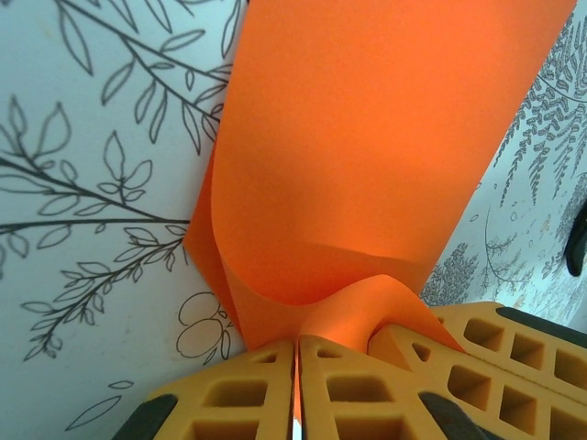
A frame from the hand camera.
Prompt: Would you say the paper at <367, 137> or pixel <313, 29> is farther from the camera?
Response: The paper at <367, 137>

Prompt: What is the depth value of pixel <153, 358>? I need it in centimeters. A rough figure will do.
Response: Approx. 7 centimeters

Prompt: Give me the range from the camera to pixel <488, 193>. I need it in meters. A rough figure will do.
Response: Approx. 0.14 meters

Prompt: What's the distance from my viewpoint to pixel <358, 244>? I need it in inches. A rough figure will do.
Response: Approx. 4 inches

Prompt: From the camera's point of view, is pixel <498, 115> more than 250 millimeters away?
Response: No

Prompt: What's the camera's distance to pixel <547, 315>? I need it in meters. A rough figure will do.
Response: Approx. 0.34 meters

